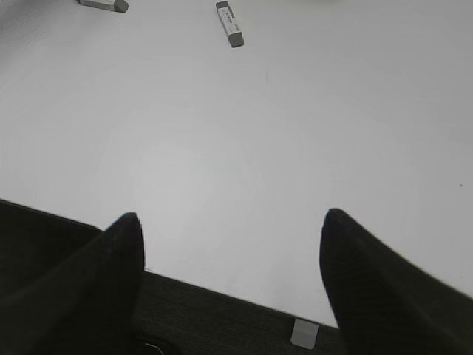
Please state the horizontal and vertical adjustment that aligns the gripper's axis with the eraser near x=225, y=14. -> left: 0.3 cm, up: 5.6 cm
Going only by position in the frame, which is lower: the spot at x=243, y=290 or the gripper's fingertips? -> the spot at x=243, y=290
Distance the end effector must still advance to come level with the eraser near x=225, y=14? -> 36.8 cm
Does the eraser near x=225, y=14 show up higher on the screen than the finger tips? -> yes
